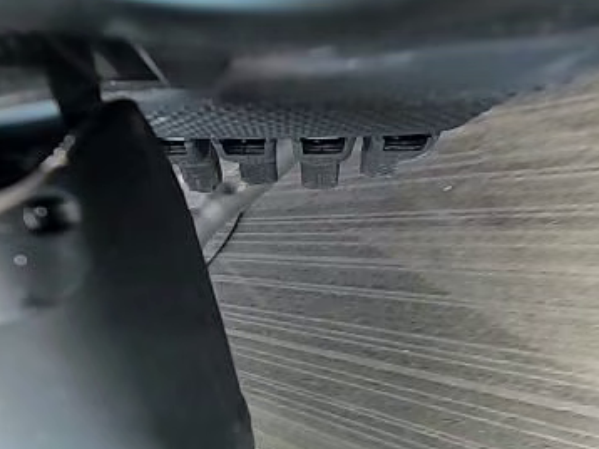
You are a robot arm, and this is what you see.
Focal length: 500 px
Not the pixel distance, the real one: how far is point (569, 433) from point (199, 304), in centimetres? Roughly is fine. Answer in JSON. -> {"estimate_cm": 67}
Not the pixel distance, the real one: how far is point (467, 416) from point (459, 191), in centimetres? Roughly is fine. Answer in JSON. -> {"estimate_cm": 31}
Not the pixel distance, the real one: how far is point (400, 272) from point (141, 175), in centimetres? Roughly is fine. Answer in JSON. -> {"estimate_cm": 72}
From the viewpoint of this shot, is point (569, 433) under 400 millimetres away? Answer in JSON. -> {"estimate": false}
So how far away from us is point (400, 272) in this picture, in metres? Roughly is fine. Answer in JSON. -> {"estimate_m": 0.76}
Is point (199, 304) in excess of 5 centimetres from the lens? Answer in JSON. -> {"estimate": true}
